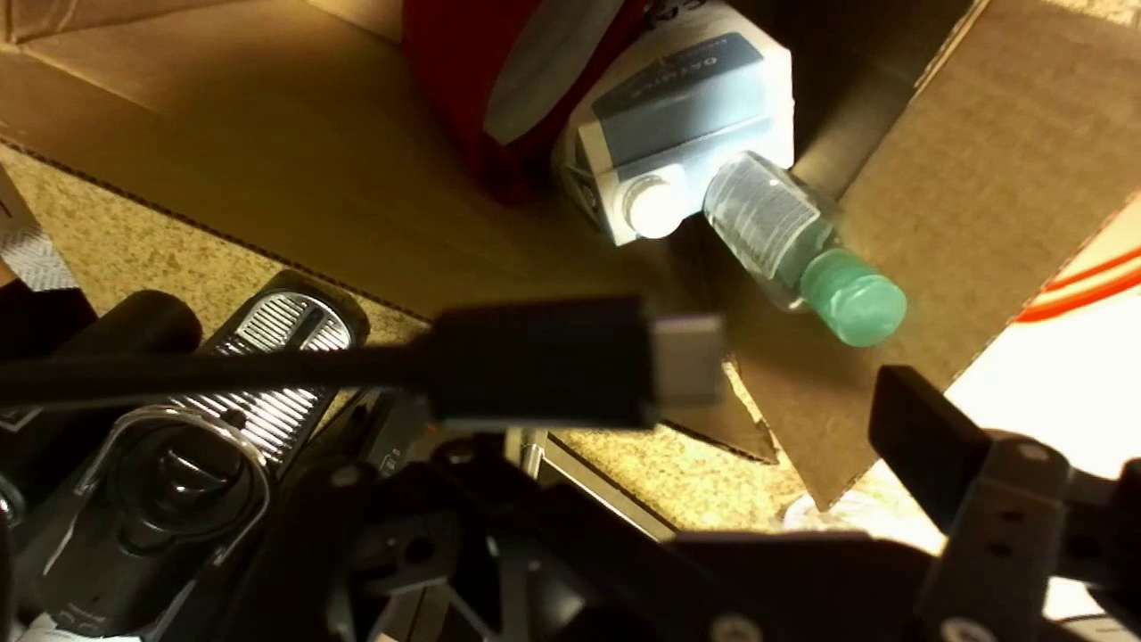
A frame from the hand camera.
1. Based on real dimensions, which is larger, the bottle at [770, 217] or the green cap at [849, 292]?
The bottle
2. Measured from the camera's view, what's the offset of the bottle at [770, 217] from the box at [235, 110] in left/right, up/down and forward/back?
Right by 20.7 cm; down by 4.6 cm; back by 2.0 cm
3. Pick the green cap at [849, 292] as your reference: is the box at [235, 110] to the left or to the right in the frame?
Left
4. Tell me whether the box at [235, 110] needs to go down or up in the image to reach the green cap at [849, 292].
Down
